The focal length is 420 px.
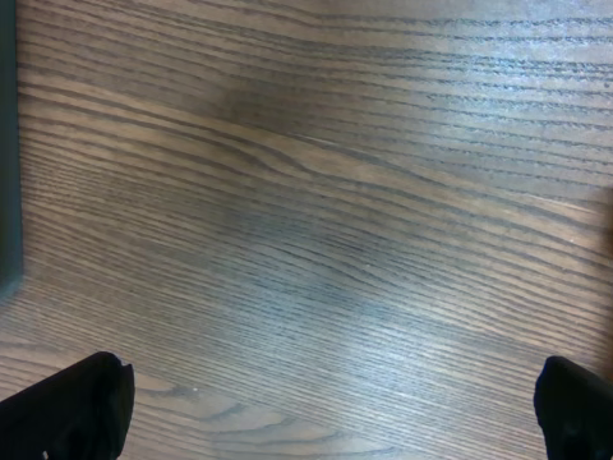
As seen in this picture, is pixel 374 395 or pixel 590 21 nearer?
pixel 590 21

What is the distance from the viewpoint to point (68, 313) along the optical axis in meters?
0.25

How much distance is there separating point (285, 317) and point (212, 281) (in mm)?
43

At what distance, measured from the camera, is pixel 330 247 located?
20.3 cm

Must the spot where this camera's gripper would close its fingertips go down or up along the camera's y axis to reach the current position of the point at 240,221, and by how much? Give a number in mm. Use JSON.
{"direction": "up", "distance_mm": 38}

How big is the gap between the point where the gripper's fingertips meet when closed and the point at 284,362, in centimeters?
14.5

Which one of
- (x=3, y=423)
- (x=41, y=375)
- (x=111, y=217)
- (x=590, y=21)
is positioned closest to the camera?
(x=3, y=423)

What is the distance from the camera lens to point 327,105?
180 mm

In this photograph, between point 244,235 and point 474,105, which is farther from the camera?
point 244,235

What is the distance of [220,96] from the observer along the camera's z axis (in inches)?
7.36

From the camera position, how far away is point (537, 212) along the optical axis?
0.18 metres

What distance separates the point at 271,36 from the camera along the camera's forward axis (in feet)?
0.57

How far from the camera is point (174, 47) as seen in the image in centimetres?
18.3

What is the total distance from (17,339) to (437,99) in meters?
0.28

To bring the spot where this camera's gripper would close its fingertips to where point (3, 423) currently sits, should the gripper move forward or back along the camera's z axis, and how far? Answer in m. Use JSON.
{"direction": "back", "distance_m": 0.032}

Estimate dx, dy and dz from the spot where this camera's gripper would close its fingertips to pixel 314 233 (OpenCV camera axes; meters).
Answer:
(0.001, -0.033, 0.107)

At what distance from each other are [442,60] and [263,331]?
0.524 ft

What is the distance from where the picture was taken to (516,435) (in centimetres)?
22.4

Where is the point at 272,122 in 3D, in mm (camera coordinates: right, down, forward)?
(-15, -48, 187)

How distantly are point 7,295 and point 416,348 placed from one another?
23.2 cm

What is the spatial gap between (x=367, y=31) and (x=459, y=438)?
0.22 metres

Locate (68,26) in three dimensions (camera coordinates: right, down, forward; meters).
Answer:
(-0.106, -0.091, 0.188)

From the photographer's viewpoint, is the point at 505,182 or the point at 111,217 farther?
the point at 111,217

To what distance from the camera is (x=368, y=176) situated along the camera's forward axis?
18.8 centimetres

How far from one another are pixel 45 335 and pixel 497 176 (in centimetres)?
27.0

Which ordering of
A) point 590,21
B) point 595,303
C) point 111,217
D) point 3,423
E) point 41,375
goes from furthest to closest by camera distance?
point 41,375, point 111,217, point 595,303, point 590,21, point 3,423

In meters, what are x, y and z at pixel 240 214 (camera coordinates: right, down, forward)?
(-0.032, -0.008, 0.205)
